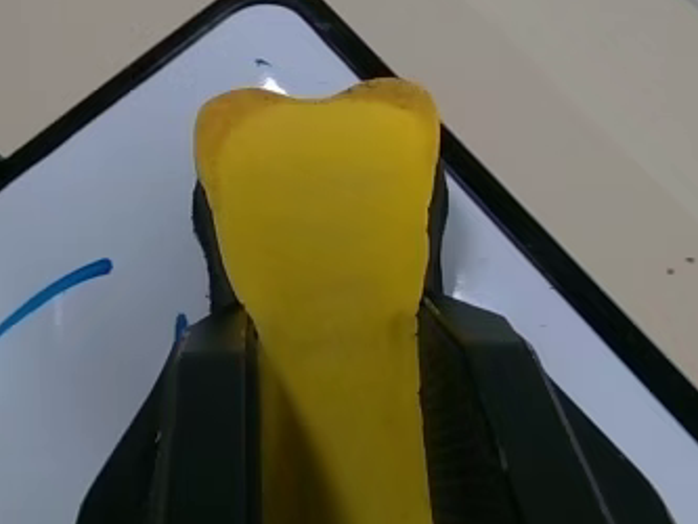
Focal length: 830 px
If you measured from the camera, would point <110, 302> or point <363, 300> be closer? Format: JSON

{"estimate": "point <363, 300>"}

How far does the eraser at pixel <330, 363> sit from the short blue stroke at pixel <72, 279> (cm)? Format: JSON

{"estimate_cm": 5.5}

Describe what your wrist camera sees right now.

A yellow, spongy-looking object is held between two dark gripper fingers. Behind it is a glossy white board with a black border and some blue marks, set against a beige surface.

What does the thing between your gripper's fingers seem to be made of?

Foam or sponge

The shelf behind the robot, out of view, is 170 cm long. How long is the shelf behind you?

170 cm

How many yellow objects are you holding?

You are holding one yellow object.

Distance from camera: which is greater, the short blue stroke at pixel <72, 279> or the eraser at pixel <330, 363>? Format: JSON

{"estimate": "short blue stroke"}

